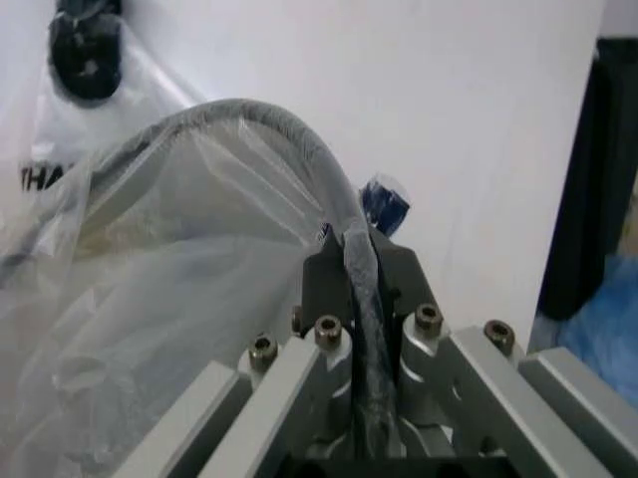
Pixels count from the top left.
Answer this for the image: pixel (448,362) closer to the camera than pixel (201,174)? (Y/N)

Y

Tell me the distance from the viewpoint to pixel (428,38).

33.0 centimetres

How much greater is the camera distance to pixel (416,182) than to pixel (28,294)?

19.3 centimetres

